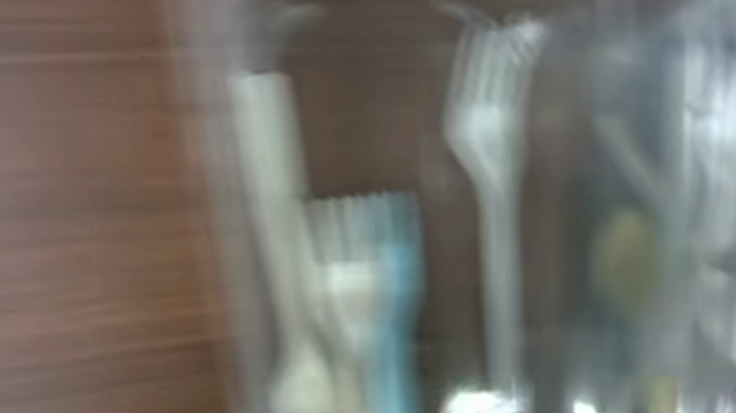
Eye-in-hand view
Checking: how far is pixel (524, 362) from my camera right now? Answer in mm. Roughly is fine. 268
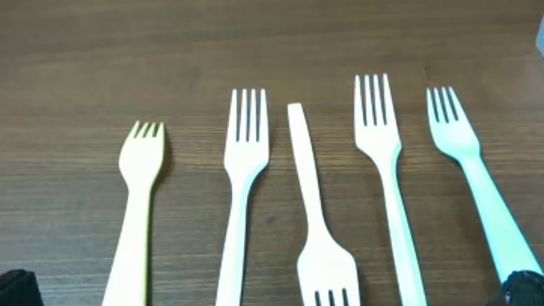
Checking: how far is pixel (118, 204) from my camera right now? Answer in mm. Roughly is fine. 282
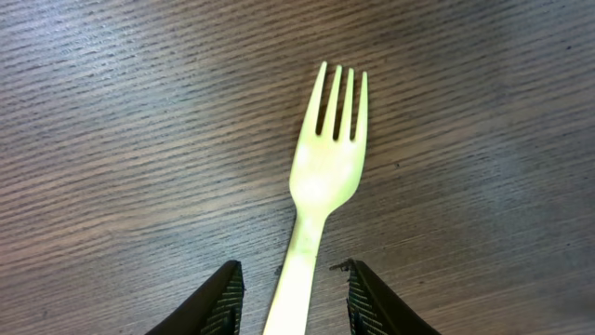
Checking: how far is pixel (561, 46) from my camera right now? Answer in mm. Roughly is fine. 107
